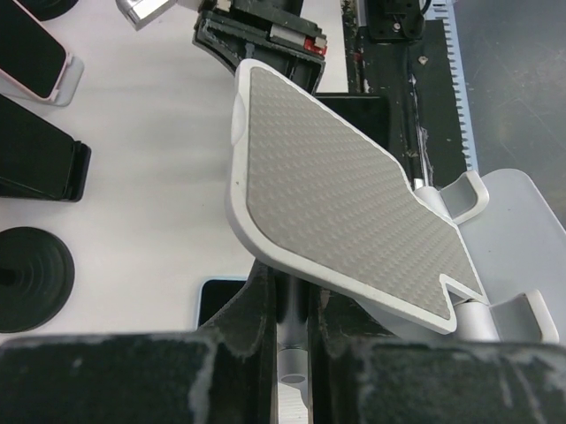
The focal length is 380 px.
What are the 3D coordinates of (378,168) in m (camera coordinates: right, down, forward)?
(0.029, -0.013, 0.115)

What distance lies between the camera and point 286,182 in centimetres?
8.2

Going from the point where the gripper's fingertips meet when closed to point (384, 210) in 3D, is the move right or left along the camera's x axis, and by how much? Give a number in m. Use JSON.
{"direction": "right", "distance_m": 0.023}

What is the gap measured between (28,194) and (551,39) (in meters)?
0.67

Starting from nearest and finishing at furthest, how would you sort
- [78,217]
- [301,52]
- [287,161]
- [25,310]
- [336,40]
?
1. [287,161]
2. [301,52]
3. [25,310]
4. [78,217]
5. [336,40]

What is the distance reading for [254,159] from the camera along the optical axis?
0.08m

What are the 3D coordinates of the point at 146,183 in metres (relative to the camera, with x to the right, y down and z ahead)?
(-0.157, -0.033, 0.449)

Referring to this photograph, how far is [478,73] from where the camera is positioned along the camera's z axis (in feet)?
1.55

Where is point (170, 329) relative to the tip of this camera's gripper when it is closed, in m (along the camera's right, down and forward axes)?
(-0.125, 0.106, 0.262)

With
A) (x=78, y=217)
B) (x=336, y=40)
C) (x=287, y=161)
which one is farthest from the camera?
(x=336, y=40)

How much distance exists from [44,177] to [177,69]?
0.20 meters

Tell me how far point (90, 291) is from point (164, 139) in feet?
0.62

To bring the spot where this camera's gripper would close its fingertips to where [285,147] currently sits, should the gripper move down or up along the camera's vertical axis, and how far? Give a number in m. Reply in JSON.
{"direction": "up", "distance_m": 0.034}

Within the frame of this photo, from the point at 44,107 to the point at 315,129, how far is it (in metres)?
0.49

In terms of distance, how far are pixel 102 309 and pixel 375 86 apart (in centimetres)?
41.0

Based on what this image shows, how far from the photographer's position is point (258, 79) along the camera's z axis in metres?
0.10

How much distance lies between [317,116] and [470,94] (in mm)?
443

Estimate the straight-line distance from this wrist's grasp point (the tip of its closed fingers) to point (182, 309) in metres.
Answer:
0.30

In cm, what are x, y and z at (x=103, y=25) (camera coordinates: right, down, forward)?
(-23.0, -24.0, 49.9)

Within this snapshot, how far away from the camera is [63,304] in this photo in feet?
1.36

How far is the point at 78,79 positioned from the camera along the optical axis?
1.570 feet

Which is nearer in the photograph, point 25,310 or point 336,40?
point 25,310

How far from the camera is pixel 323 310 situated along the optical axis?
0.09 metres

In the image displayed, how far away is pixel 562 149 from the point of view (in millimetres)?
447

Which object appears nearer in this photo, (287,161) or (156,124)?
(287,161)

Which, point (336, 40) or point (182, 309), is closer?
point (182, 309)

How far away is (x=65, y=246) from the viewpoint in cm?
43.3
